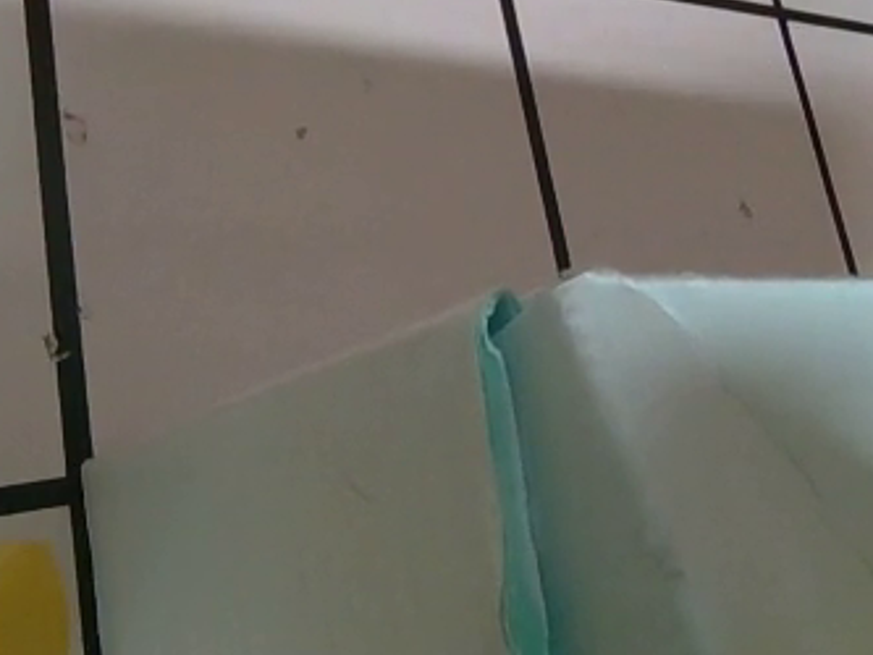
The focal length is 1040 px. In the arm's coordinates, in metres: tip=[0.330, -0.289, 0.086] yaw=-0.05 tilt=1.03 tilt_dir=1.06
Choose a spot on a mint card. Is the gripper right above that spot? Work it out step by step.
Mint card: at (717, 504)
Where the gripper would land: (516, 598)
Error right in the image: about -0.001 m
Error up in the image: about 0.006 m
Image right, in the arm's axes = (cos(yaw), sin(yaw)) = (cos(-0.05), sin(-0.05)) = (0.999, -0.050)
Image up, in the arm's axes = (-sin(yaw), cos(yaw)) = (0.050, 0.999)
Move = error right * image right + error up * image up = -0.001 * (0.999, -0.050) + 0.006 * (0.050, 0.999) = (-0.001, 0.006) m
Target = tip + move = (0.330, -0.289) + (-0.001, 0.006) = (0.329, -0.283) m
Length of the move = sqrt((-0.001)^2 + 0.006^2) = 0.006 m
Lined up (within 0.02 m)? 0.006 < 0.02, so yes
